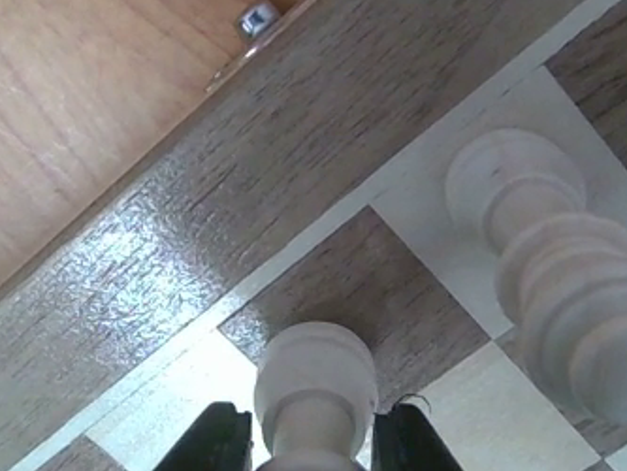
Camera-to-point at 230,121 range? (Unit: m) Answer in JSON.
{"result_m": 0.102}
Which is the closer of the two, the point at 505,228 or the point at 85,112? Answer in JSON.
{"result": "point at 505,228"}
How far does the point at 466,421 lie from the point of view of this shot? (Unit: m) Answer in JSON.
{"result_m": 0.121}
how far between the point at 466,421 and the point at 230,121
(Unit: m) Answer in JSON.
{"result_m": 0.061}
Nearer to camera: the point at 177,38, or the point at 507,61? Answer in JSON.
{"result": "point at 507,61"}
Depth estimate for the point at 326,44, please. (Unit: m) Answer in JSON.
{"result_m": 0.098}
